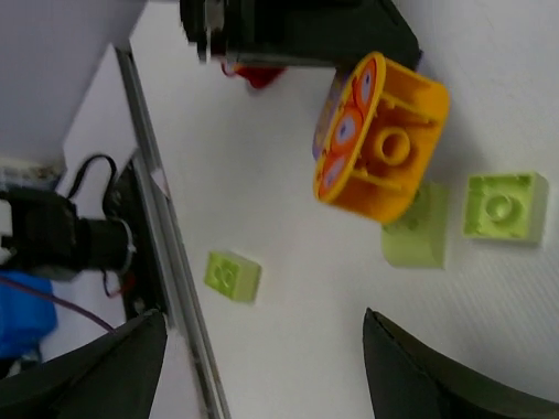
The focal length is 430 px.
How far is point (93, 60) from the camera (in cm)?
62.1
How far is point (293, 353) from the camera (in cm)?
33.3
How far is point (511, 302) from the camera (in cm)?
22.0
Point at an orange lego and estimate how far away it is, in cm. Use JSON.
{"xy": [388, 120], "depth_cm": 17.2}
